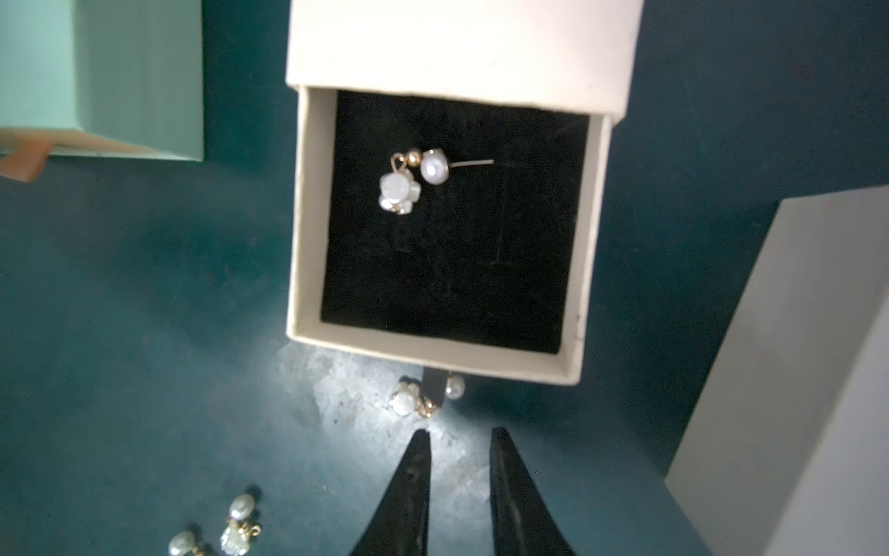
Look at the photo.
Determine whether the white flower earring at (399, 188) is positioned to the right of the gripper in the frame. Return JSON. -> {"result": false}
Forward gap along the gripper's pointing direction between gripper tips and the white flower earring at (399, 188), in cm? Return JSON. -> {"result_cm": 2.8}
